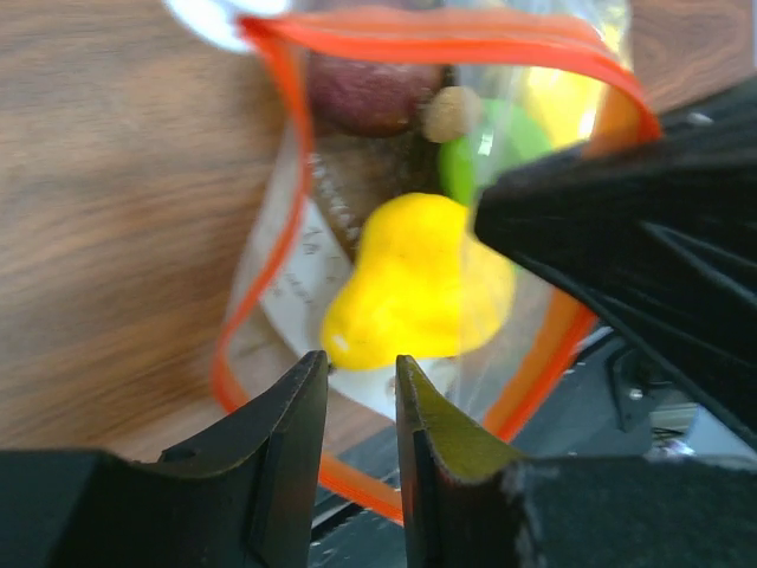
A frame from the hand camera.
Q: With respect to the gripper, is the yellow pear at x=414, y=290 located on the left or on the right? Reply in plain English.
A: Hmm, right.
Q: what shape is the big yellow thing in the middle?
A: it's rounded and wide at one end and narrows toward the other, like a pear.
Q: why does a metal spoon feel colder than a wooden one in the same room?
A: metal conducts heat away from your hand faster than wood does.
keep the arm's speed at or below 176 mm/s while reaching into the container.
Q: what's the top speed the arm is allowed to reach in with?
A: the arm can go up to 176 mm/s.
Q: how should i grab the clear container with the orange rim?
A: hold it gently, don't crush the sides
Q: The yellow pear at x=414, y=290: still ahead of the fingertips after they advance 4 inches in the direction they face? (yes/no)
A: No.
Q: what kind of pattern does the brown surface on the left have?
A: streaky wood grain
